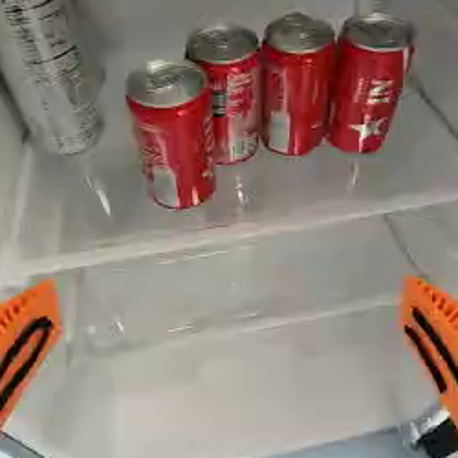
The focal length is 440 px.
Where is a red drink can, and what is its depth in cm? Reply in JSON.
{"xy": [299, 43], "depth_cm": 31.8}
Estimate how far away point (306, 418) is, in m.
0.591
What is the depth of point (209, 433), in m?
0.580
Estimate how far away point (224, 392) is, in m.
0.608
